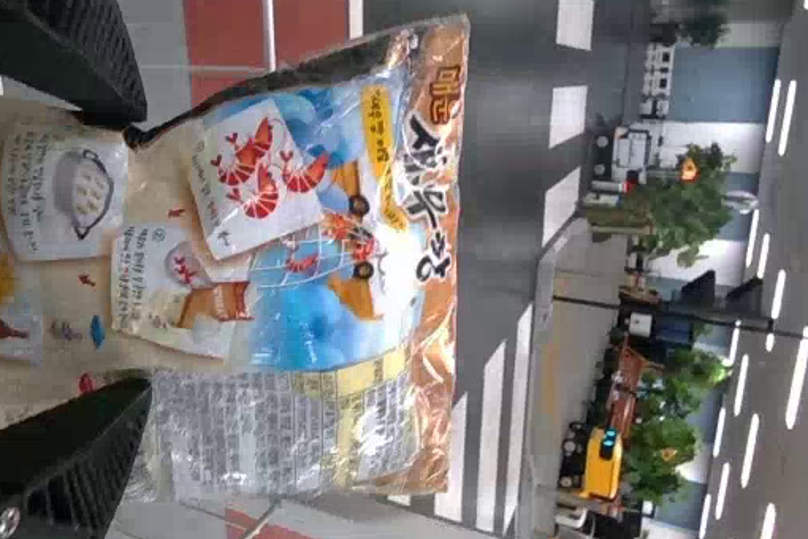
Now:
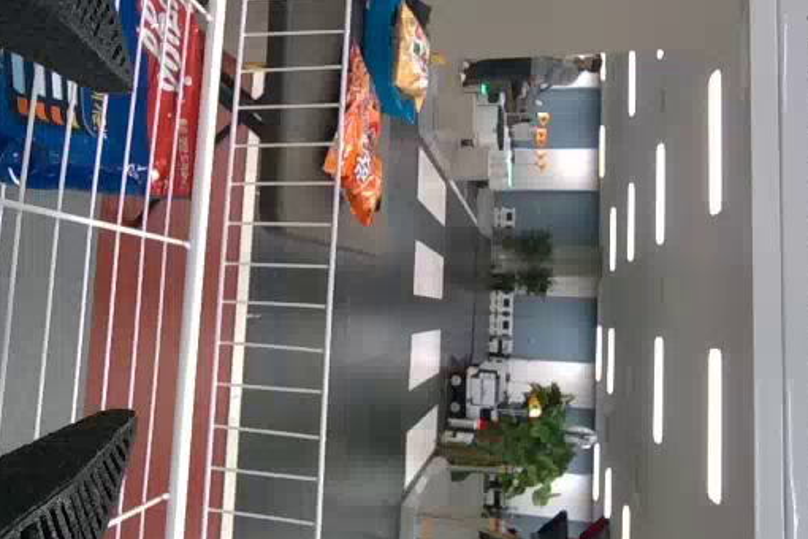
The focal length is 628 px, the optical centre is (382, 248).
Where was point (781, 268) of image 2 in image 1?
out of view
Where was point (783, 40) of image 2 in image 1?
out of view
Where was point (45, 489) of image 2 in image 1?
on the gripper
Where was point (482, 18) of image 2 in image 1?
out of view
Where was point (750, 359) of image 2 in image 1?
out of view
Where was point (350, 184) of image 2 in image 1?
out of view
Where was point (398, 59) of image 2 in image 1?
out of view
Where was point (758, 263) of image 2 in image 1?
out of view
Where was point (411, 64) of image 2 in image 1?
out of view
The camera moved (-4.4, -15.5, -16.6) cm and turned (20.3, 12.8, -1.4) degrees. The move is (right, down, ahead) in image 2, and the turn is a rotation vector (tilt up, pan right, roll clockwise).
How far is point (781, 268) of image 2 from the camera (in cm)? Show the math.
Same point in image 1: out of view, so can't triangulate
Depth by eye: about 33.7 cm
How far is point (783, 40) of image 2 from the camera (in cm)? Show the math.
Same point in image 1: out of view, so can't triangulate
Depth by eye: about 35.0 cm
